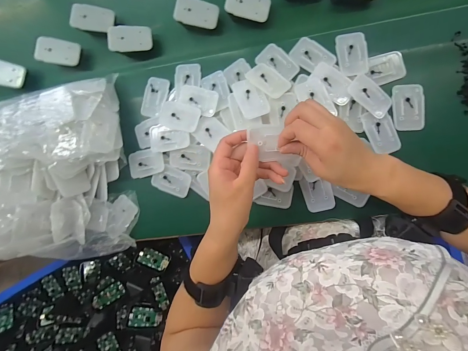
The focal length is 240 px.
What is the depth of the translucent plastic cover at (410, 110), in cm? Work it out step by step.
Opposite edges: (408, 84), (408, 131)
Physical span ≈ 7.2 cm
Span in pixels = 131 - 84 = 47 px
Depth = focal length × physical span / span in pixels = 240 × 7.2 / 47 = 36.8 cm
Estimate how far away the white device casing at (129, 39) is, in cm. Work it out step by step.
Opposite edges: (107, 40), (152, 37)
Physical span ≈ 7.9 cm
Span in pixels = √((152 - 107)² + (40 - 37)²) = 45 px
Depth = focal length × physical span / span in pixels = 240 × 7.9 / 45 = 42.1 cm
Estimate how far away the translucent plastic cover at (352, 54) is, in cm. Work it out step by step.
Opposite edges: (352, 33), (352, 76)
Physical span ≈ 6.9 cm
Span in pixels = 76 - 33 = 43 px
Depth = focal length × physical span / span in pixels = 240 × 6.9 / 43 = 38.5 cm
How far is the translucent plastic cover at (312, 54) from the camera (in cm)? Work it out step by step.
Opposite edges: (299, 40), (332, 65)
Physical span ≈ 6.9 cm
Span in pixels = √((332 - 299)² + (65 - 40)²) = 41 px
Depth = focal length × physical span / span in pixels = 240 × 6.9 / 41 = 40.4 cm
